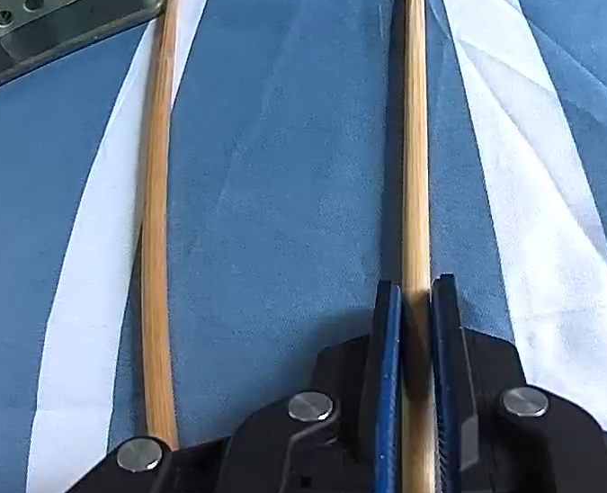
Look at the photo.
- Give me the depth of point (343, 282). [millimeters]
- ~142 mm
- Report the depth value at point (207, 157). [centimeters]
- ~17.8 cm
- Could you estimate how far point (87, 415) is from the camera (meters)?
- ~0.141 m
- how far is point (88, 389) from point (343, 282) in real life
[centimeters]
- ~7.8 cm
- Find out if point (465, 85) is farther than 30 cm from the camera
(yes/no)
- no
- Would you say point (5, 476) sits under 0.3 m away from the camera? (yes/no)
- yes
